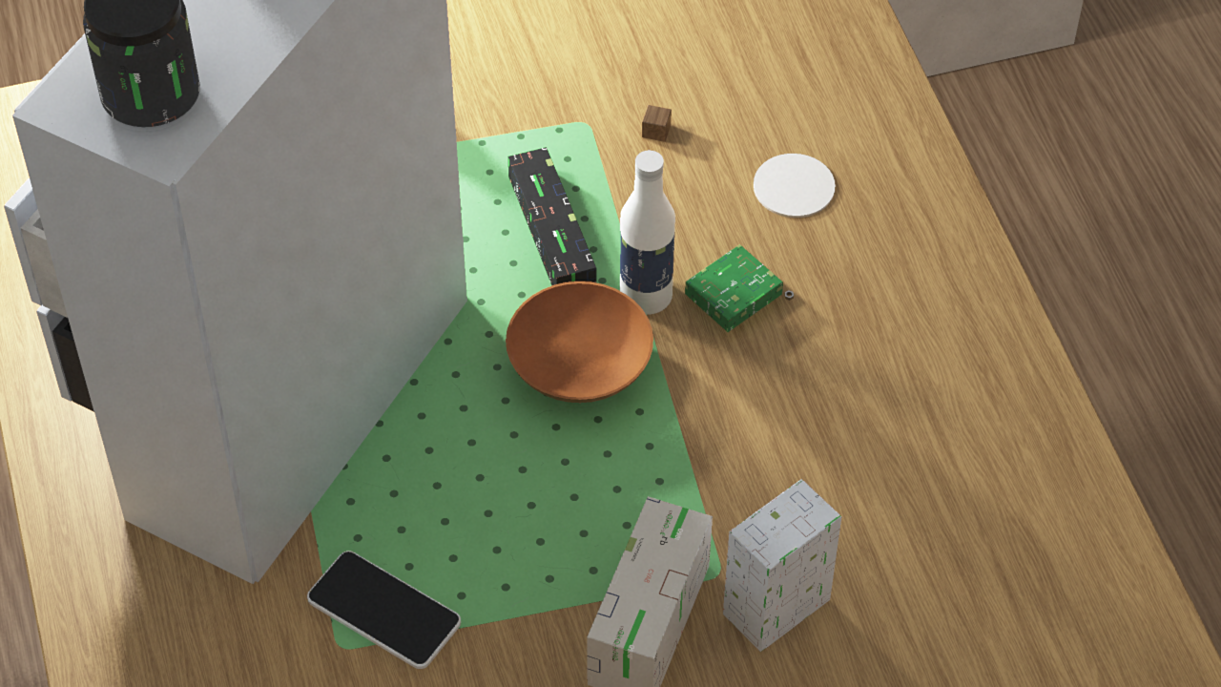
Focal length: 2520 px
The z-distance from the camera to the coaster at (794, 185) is 9.8 feet.
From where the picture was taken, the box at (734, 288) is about 9.4 feet away.
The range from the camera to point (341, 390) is 8.7 feet.
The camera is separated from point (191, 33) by 7.4 feet.
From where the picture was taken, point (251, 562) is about 8.6 feet away.
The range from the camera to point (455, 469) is 9.0 feet.
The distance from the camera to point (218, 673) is 8.5 feet.
